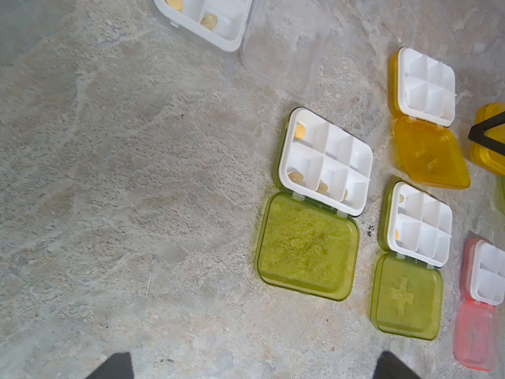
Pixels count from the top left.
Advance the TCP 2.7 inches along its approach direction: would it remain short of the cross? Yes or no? Yes
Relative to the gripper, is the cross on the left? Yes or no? No
